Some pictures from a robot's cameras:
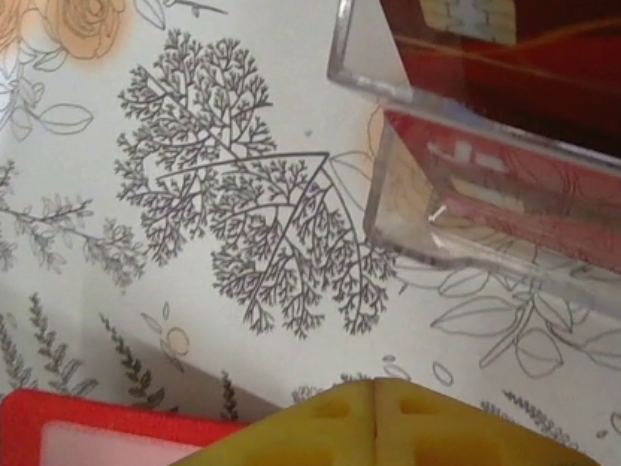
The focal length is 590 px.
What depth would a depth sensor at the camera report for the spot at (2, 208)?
18.6 cm
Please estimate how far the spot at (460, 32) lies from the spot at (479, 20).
0.4 cm
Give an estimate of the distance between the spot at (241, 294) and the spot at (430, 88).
8.2 cm
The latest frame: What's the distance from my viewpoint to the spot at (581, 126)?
6.8 cm
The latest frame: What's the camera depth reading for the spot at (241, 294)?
14.6 cm
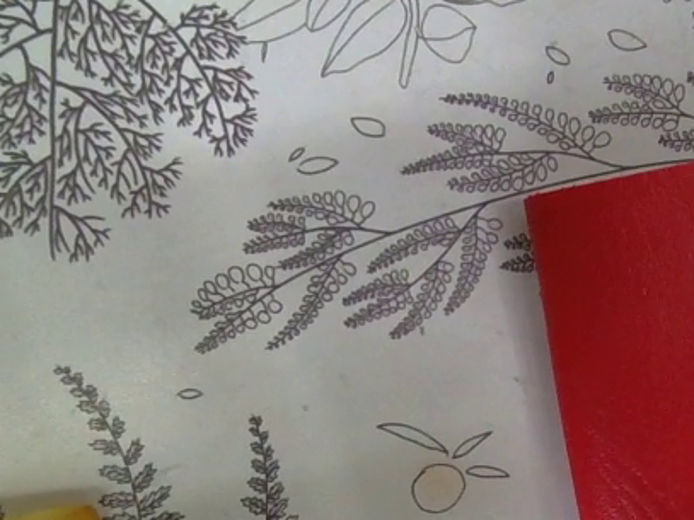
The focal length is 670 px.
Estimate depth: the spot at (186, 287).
10.2 cm
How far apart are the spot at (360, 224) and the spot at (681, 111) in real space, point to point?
6.0 cm
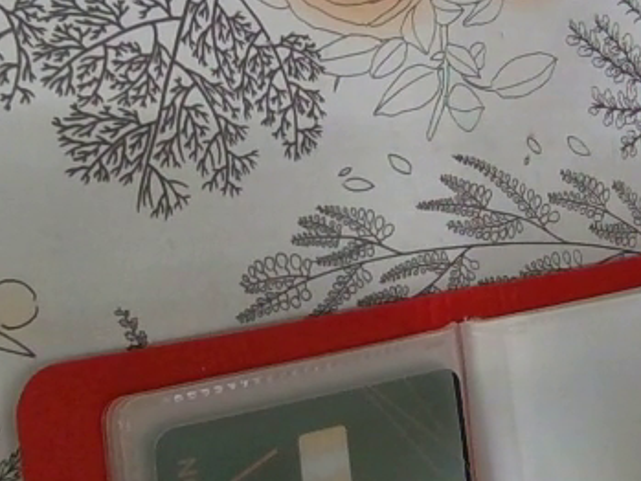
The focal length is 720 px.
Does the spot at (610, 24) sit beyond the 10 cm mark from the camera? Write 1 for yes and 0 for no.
1
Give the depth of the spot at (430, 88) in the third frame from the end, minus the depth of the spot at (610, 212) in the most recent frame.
-8.2 cm
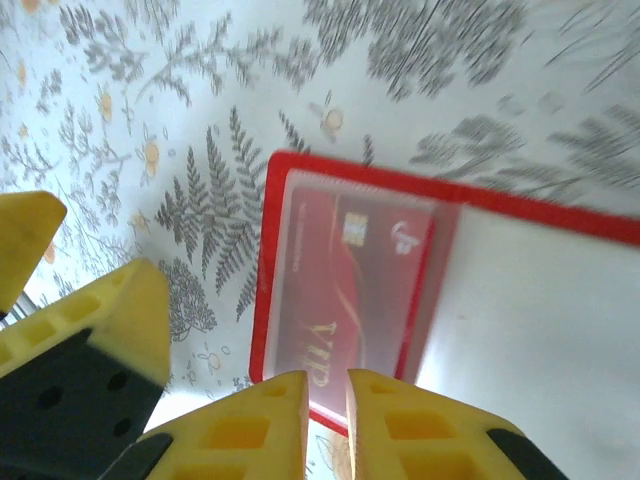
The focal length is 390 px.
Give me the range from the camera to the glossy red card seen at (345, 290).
14.4 cm
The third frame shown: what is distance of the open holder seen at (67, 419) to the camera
10.2 cm
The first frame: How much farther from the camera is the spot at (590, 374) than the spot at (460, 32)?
4.6 cm
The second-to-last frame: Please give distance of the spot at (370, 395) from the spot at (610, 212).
7.9 cm
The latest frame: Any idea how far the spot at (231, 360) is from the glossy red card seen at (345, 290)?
9.4 cm
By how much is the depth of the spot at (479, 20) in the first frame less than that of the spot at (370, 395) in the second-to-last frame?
6.1 cm
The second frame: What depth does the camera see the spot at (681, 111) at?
11.1 cm
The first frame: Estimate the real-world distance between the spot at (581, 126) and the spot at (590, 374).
5.9 cm
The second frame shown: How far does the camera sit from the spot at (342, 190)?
10.5 cm
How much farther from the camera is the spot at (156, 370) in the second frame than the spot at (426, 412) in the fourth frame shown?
3.0 cm
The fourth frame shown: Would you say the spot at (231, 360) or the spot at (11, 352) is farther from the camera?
the spot at (231, 360)
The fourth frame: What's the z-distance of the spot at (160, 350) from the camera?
12.9 cm
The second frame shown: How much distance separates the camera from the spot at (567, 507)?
10.4 cm
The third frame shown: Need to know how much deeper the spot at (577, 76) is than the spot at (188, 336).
4.4 cm
